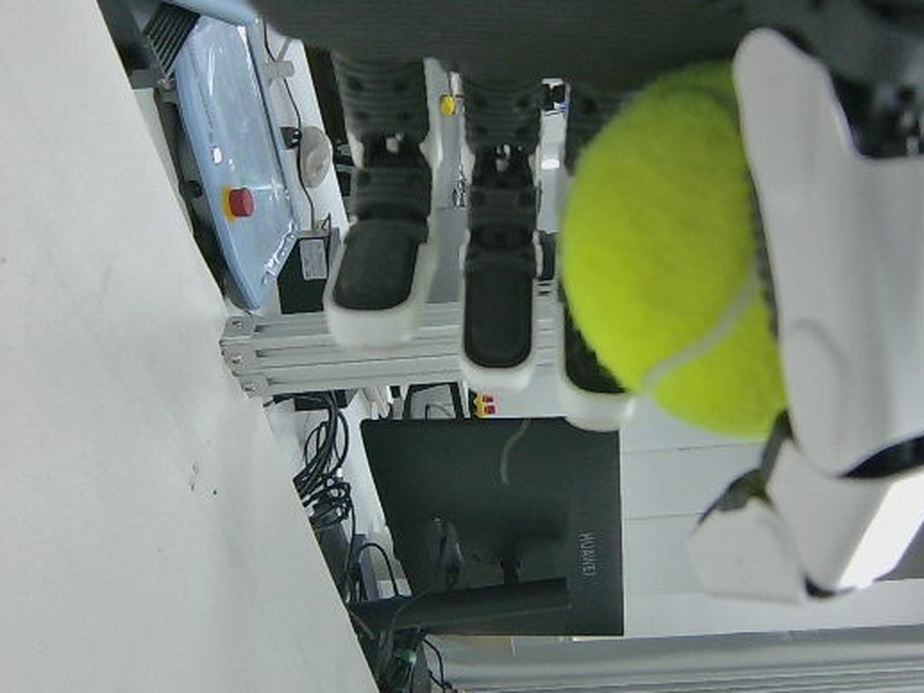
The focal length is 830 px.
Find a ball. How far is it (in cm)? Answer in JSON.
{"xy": [660, 245], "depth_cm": 10.9}
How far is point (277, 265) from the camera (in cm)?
92.9
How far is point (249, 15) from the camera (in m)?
0.721
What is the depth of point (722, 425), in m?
0.115
